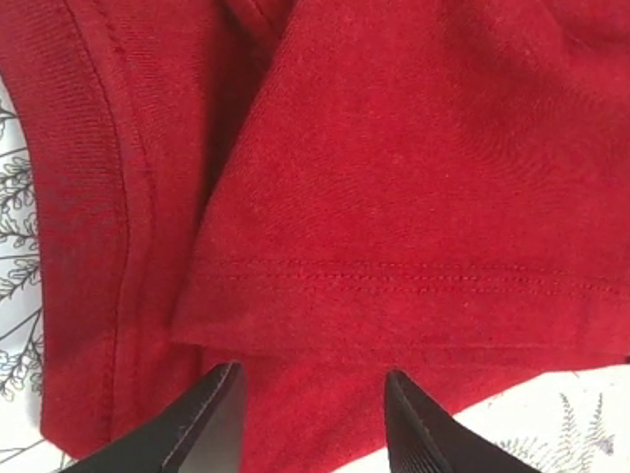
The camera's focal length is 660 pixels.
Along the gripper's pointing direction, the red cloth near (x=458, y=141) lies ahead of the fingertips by 0.058 m.
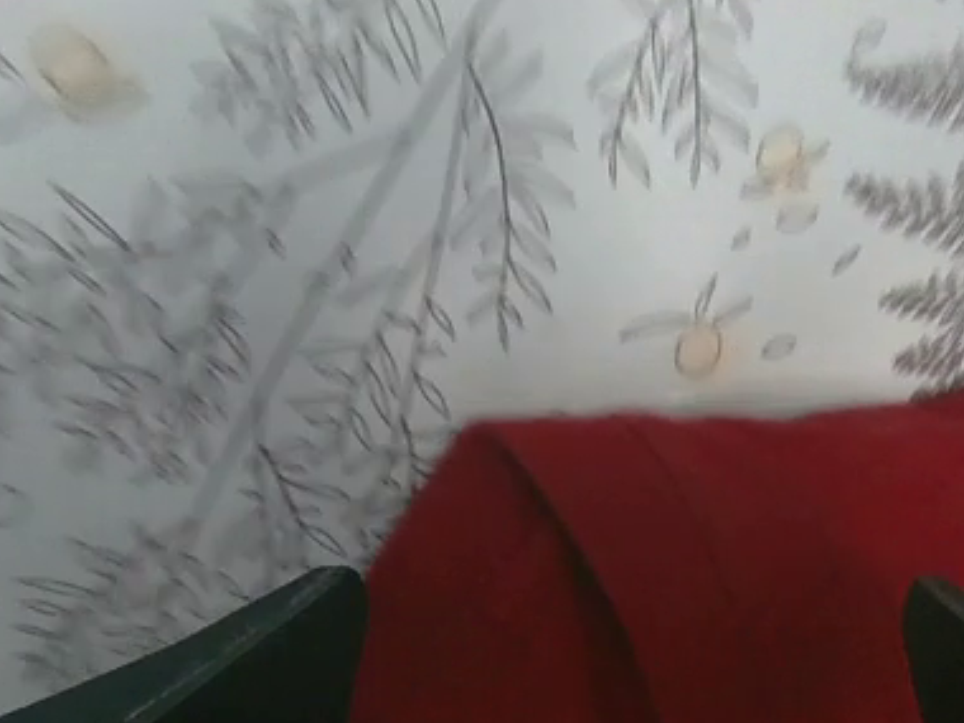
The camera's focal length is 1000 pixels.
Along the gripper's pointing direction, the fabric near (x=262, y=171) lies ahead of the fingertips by 0.037 m.
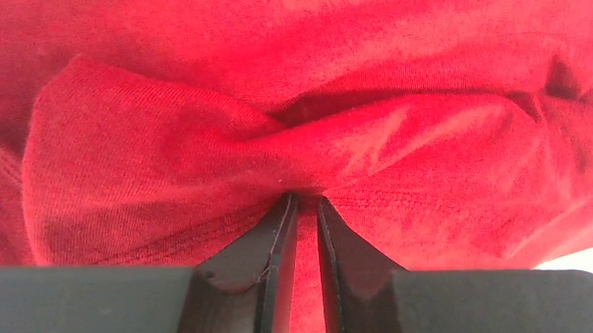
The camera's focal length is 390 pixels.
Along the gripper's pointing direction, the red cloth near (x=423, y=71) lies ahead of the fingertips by 0.034 m.
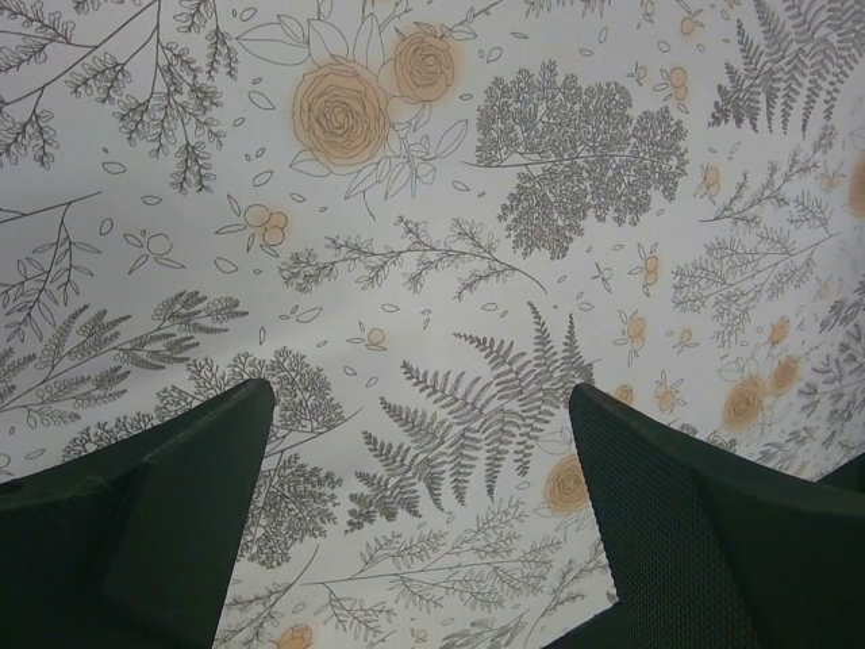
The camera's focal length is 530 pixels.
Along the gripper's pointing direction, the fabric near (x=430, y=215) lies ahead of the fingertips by 0.106 m.
